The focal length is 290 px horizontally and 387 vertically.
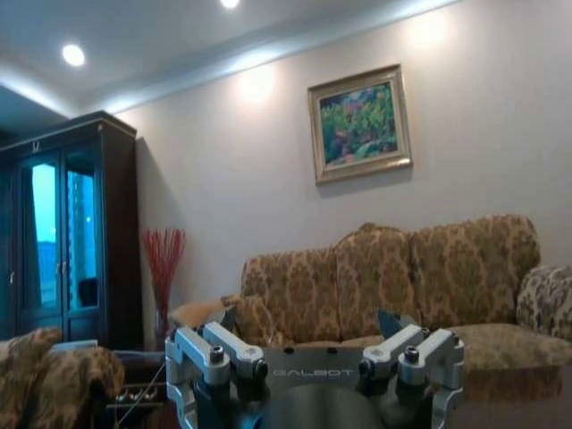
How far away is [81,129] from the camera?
2566 millimetres

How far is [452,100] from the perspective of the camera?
2.272m

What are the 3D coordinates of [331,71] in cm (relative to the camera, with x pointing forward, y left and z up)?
(253.0, -36.7, 95.2)

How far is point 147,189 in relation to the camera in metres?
2.873

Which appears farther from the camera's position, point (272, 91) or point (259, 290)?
point (272, 91)

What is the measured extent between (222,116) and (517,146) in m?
2.420

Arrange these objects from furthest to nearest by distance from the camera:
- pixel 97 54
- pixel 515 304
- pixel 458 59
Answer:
pixel 97 54, pixel 458 59, pixel 515 304

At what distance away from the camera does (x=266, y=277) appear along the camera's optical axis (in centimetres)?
219.5

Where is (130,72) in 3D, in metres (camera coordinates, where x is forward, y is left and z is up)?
(2.872, 1.578, 1.078)

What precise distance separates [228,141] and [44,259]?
1.865 metres

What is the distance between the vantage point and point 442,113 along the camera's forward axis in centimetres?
228.3

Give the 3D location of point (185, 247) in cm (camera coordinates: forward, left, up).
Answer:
(271.3, 96.7, -20.6)

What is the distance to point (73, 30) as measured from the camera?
2.351 metres

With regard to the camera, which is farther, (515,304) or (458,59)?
(458,59)

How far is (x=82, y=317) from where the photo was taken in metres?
2.453

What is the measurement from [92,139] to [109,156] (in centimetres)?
17.6

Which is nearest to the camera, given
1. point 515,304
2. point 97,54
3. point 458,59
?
point 515,304

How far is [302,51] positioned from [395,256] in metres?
1.575

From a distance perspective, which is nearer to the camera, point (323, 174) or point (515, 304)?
point (515, 304)

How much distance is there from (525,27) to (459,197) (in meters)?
1.076

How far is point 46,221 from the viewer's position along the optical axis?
2676 millimetres

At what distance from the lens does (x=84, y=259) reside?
2.542 metres

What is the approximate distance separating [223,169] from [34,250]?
6.064ft
